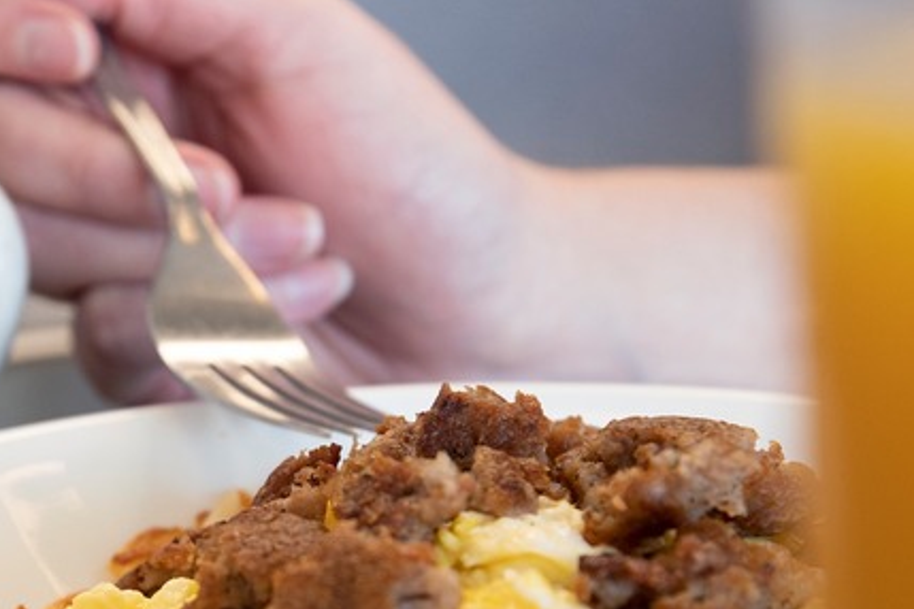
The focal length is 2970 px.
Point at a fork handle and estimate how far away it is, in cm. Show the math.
Position in the image: (150, 141)
Edge pixels: (96, 33), (197, 237)
Span in pixels = sqrt((197 - 96)**2 + (237 - 33)**2) = 228 px
True span ~ 4.7 cm
Distance from the camera = focal length * true span / span in pixels = 2970 * 4.7 / 228 = 61.2 cm
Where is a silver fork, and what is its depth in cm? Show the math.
Position in the image: (220, 294)
Edge pixels: (105, 35), (322, 435)
Span in pixels = sqrt((322 - 105)**2 + (435 - 35)**2) = 455 px
True span ~ 8.5 cm
Distance from the camera = focal length * true span / span in pixels = 2970 * 8.5 / 455 = 55.5 cm
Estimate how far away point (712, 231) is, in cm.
73.2
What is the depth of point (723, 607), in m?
0.387
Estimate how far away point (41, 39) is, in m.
0.616
